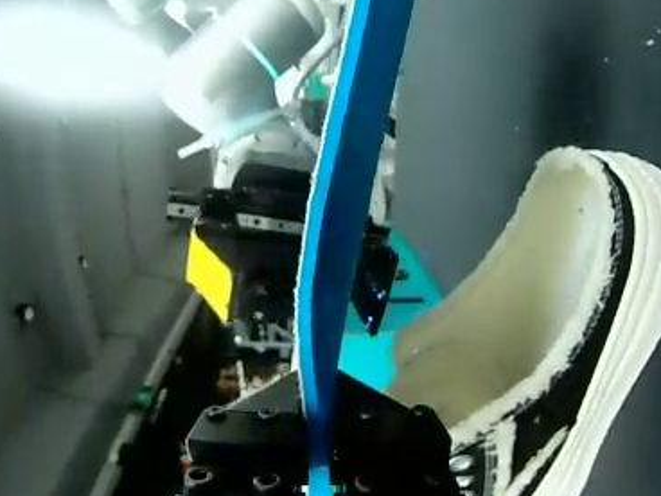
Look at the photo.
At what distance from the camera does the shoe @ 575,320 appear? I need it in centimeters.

10.9 cm

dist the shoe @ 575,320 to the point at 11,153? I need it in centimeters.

319.9 cm

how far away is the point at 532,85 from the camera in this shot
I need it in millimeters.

215 mm

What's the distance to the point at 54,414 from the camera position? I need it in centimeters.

236.0 cm

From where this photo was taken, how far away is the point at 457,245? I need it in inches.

14.8 in

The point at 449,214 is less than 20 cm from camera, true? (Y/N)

N

